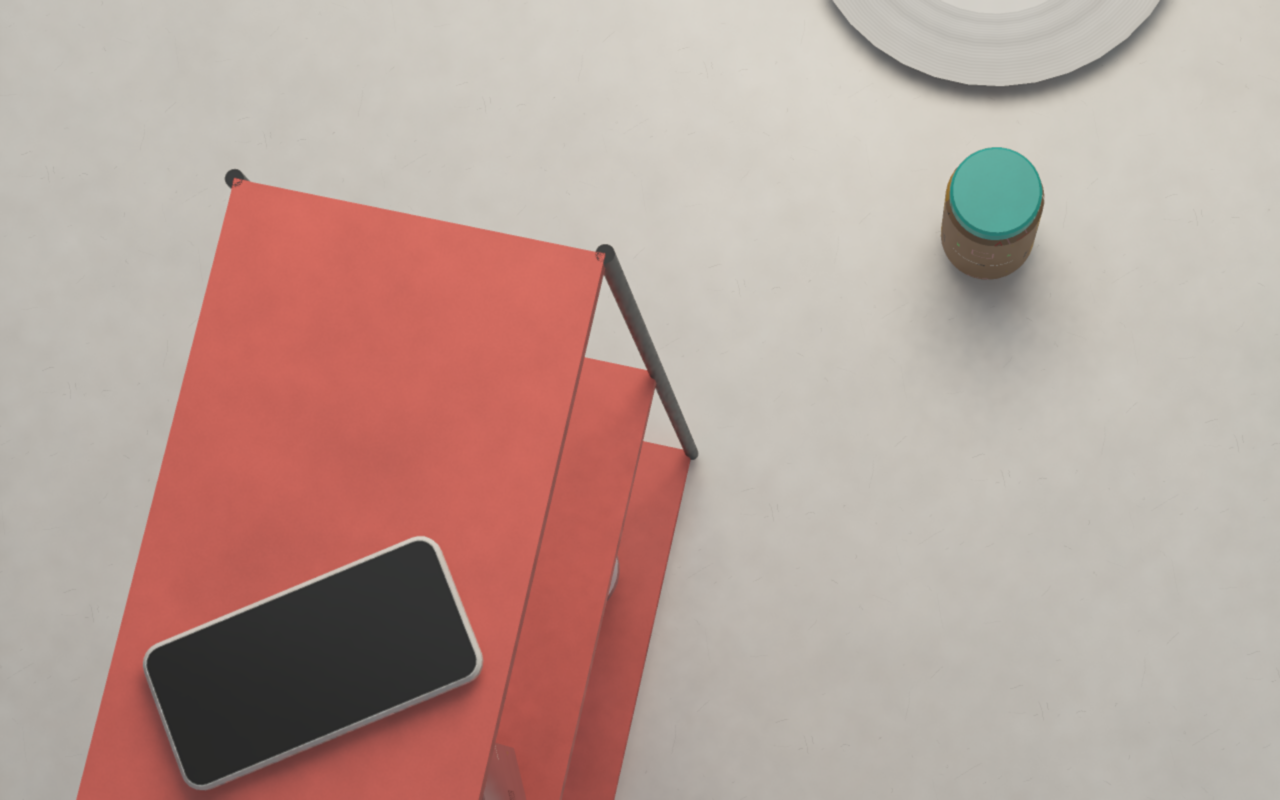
Tell me the distance from the viewpoint to the jar at (991,213). (Unit: cm)
=> 168 cm.
Estimate the distance that separates the phone at (312,663) and the jar at (991,213). (Unit: cm)
=> 68 cm.
In this picture, how far from the camera is the phone at (312,663)? (Unit: cm)
=> 116 cm.
Could you estimate how far point (244,775) is from the camera? (Unit: cm)
=> 117 cm.
Is point (142,296) less than 140 cm out from the lens?
=> No.
From where this photo was taken, how far away is point (77,644)? (Unit: cm)
=> 181 cm.
How far off is point (1055,39) from whoever took this picture? (Unit: cm)
=> 181 cm.
